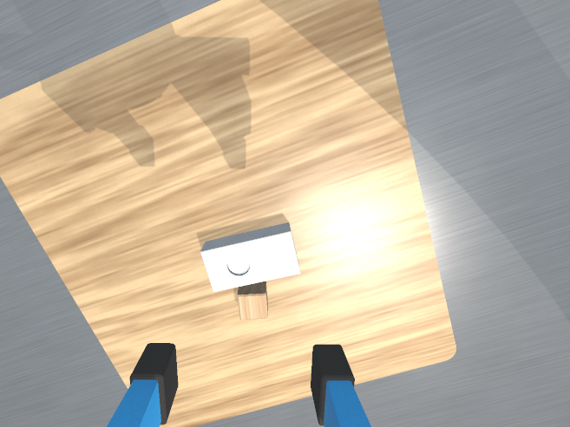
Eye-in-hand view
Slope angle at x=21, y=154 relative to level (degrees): 0 deg
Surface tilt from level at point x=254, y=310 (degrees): 0 deg
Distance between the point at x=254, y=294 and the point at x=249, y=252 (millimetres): 36 mm
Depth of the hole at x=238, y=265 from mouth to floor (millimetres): 3 mm
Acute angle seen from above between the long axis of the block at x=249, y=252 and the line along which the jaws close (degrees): 15 deg
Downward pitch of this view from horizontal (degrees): 74 deg
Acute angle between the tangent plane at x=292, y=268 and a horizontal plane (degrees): 0 deg
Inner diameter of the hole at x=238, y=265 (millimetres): 17 mm
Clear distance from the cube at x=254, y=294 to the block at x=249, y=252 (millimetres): 7 mm
